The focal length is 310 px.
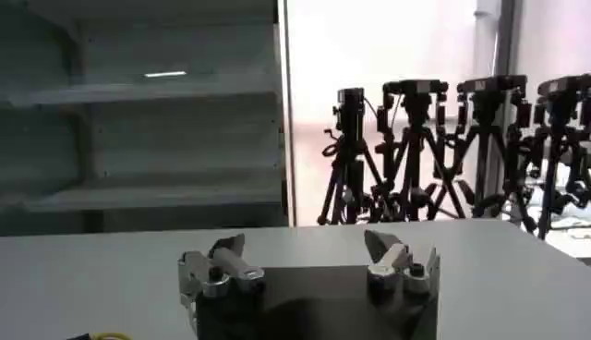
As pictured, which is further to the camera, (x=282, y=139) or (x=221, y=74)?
(x=221, y=74)

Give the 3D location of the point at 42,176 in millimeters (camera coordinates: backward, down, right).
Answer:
(-1142, 0, -972)

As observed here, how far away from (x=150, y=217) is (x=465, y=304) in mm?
1376

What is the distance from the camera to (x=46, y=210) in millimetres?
1047

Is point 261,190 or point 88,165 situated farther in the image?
point 88,165

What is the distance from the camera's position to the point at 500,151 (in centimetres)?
115.3

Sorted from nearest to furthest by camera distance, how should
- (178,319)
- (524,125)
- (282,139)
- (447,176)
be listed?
(178,319), (282,139), (524,125), (447,176)

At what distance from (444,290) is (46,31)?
157.9 cm

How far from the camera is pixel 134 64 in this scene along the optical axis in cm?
133.5

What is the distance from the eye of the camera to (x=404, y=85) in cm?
110.5

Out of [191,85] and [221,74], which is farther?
[221,74]

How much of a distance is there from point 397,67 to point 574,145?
767 millimetres

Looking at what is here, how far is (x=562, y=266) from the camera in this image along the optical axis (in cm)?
39.4

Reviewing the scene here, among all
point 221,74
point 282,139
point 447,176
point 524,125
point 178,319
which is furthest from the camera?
point 221,74

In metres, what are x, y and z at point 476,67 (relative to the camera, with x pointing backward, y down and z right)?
(-1.496, -0.532, 0.877)

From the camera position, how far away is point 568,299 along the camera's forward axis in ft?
1.086

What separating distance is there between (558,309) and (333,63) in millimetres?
1325

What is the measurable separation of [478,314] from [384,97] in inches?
35.34

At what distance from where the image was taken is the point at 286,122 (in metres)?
1.334

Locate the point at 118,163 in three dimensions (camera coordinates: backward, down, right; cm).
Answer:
(-138.5, -5.4, -82.4)

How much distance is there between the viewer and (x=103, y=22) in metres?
1.287

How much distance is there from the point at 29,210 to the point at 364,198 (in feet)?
3.840

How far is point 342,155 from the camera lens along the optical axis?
45.30 inches
